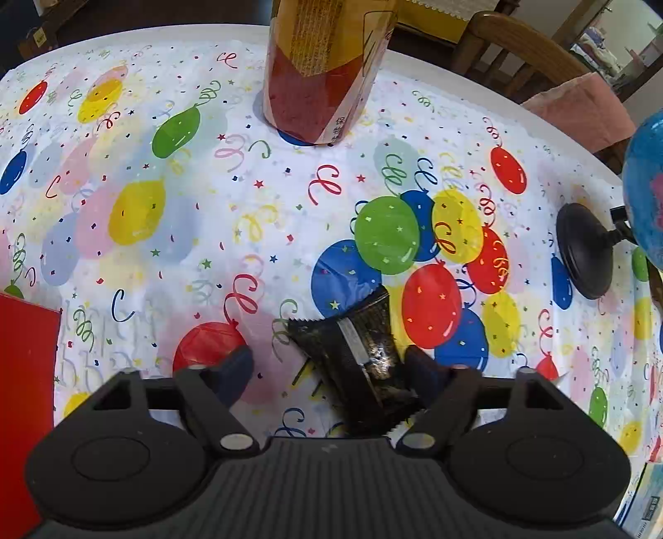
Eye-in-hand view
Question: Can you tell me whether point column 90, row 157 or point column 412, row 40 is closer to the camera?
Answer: Point column 90, row 157.

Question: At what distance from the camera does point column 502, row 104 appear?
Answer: ~25.9 centimeters.

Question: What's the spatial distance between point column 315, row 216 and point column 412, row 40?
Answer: ~174.8 centimeters.

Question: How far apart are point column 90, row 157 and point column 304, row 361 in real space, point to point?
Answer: ~21.4 centimeters.

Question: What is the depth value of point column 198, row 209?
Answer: ~17.5 centimeters.

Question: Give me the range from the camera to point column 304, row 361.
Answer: ~16.4 centimeters.

